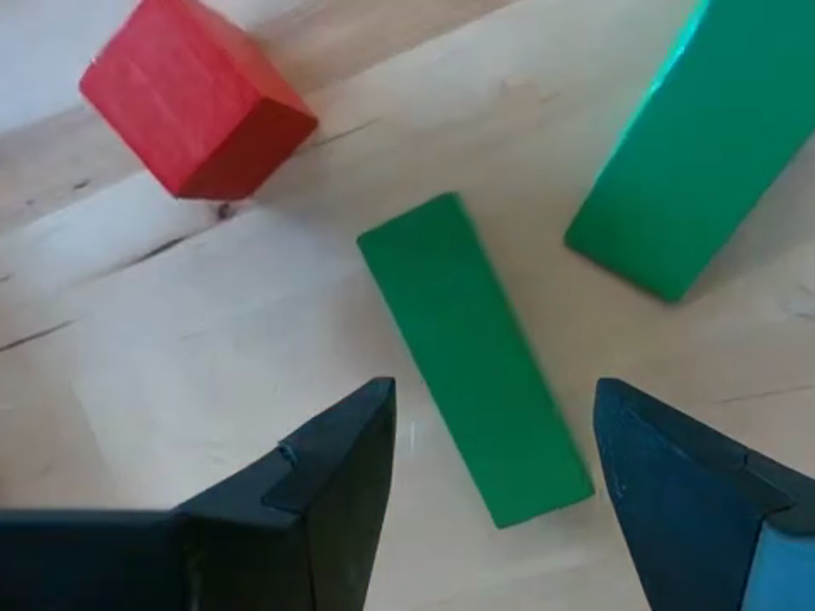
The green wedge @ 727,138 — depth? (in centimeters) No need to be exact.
About 10 cm.
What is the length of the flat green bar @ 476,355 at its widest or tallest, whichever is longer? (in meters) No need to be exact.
About 0.08 m.
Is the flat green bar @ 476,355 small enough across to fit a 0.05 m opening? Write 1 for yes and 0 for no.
1
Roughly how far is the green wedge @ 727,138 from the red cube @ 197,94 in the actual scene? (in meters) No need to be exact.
About 0.10 m.
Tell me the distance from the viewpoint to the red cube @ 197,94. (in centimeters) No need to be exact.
About 10 cm.
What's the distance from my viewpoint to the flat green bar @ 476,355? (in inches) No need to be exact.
About 5 in.
